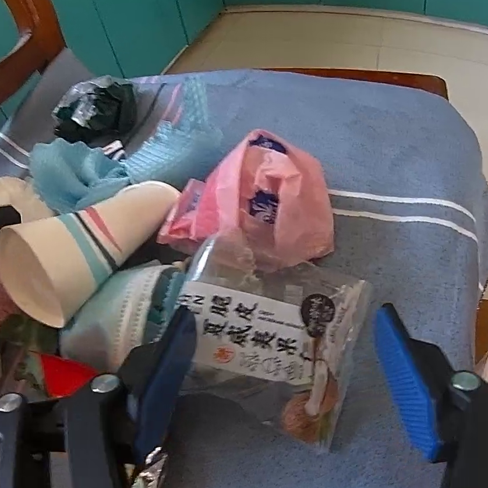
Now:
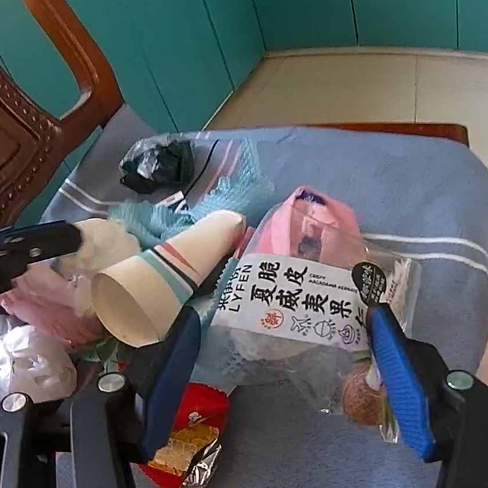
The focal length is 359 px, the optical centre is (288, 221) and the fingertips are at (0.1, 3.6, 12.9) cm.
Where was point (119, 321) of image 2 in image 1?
[30, 296]
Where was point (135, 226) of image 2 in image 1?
[64, 170]
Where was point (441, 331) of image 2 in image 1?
[429, 309]
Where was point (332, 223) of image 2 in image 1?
[293, 176]
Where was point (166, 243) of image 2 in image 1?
[92, 209]
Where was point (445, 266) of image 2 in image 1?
[430, 231]
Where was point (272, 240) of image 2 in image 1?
[217, 196]
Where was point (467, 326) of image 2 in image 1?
[458, 303]
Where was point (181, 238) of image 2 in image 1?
[108, 205]
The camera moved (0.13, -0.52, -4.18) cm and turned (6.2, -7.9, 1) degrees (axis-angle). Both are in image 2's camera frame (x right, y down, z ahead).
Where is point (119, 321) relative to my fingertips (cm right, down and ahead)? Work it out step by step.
Match in image 1: (30, 296)
Lens distortion: too large to triangulate
Depth: about 18.4 cm
Right of the camera: about -9.7 cm
Down from the camera: about 5.7 cm
From the fingertips = (right, down, depth) - fingertips = (-9.7, 5.7, 18.4) - (0.1, 3.6, 12.9) = (-9.8, 2.1, 5.5) cm
If I closed now, would that point be between the fingertips? no
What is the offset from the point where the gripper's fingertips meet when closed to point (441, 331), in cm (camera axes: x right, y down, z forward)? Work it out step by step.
Match in image 1: (429, 309)
Lens distortion: too large to triangulate
Depth: about 18.5 cm
Right of the camera: about 8.8 cm
Down from the camera: about 6.3 cm
From the fingertips = (right, down, depth) - fingertips = (8.8, 6.3, 18.5) - (0.1, 3.6, 12.9) = (8.7, 2.7, 5.6) cm
If I closed now, would that point be between the fingertips? no
